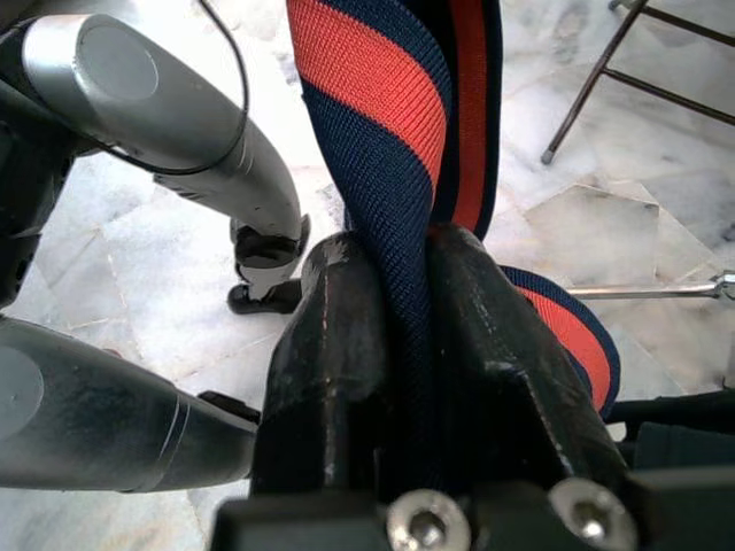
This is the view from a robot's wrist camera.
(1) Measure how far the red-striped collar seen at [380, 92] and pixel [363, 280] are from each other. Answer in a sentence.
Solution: A straight line from the red-striped collar seen at [380, 92] to pixel [363, 280] would be 0.030 meters long.
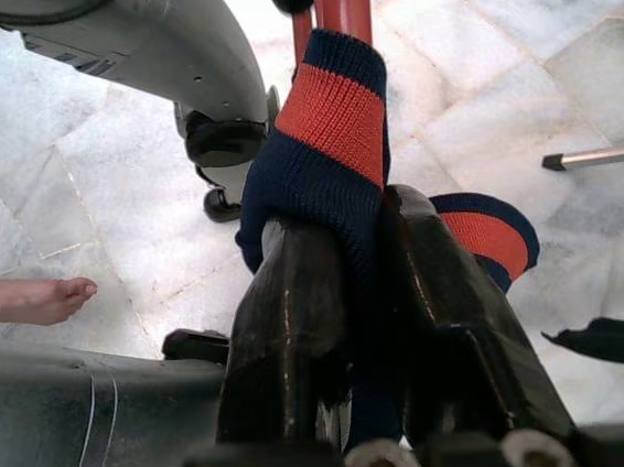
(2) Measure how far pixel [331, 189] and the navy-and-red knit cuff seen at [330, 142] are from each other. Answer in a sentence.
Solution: A straight line from pixel [331, 189] to the navy-and-red knit cuff seen at [330, 142] would be 0.009 meters long.
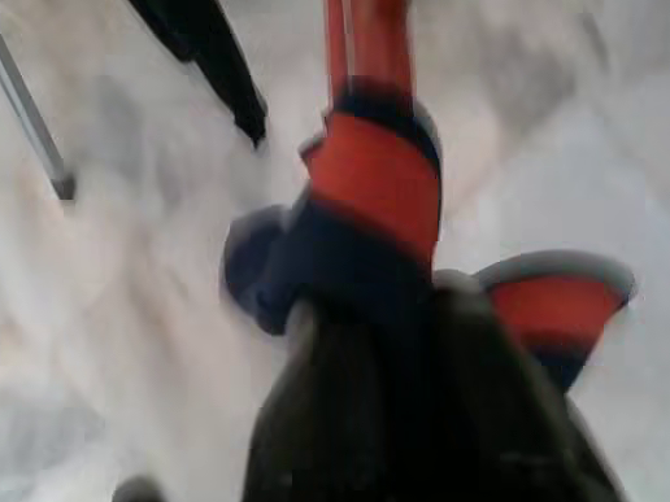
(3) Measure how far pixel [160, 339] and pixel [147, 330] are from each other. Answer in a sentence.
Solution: A straight line from pixel [160, 339] to pixel [147, 330] would be 0.023 meters long.
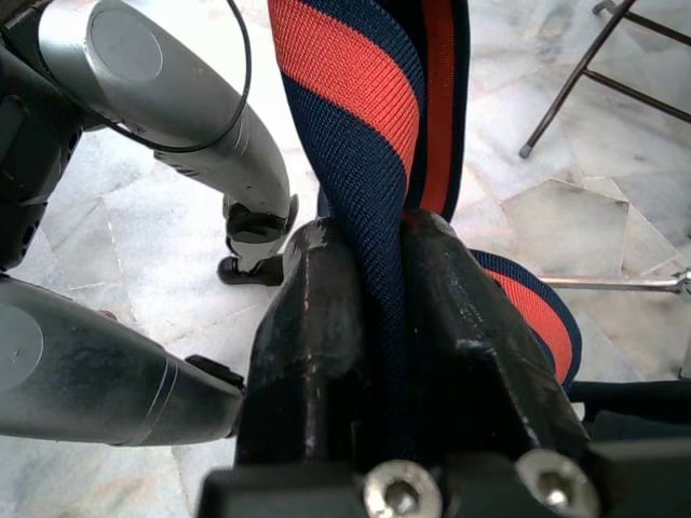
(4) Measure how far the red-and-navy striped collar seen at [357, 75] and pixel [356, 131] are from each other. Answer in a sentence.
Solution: A straight line from the red-and-navy striped collar seen at [357, 75] to pixel [356, 131] would be 0.009 meters long.
